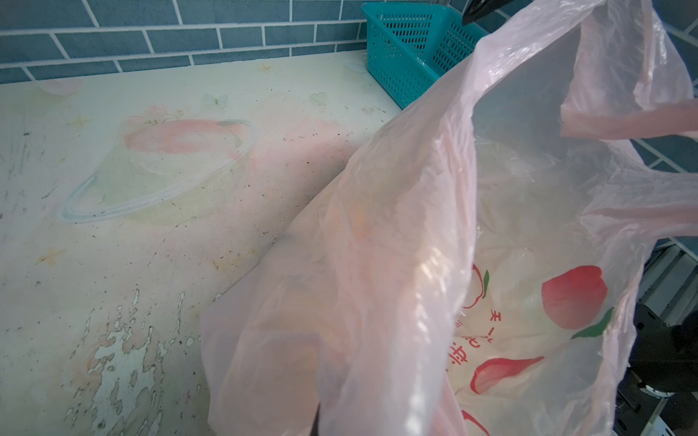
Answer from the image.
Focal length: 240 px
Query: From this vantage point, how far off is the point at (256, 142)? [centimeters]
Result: 41.1 centimeters
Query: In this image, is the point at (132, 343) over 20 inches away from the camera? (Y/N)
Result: N
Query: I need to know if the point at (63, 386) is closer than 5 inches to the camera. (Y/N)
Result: N
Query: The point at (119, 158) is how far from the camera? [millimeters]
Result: 352 millimeters
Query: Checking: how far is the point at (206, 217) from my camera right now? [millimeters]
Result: 329 millimeters
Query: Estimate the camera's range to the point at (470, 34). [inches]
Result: 22.2 inches
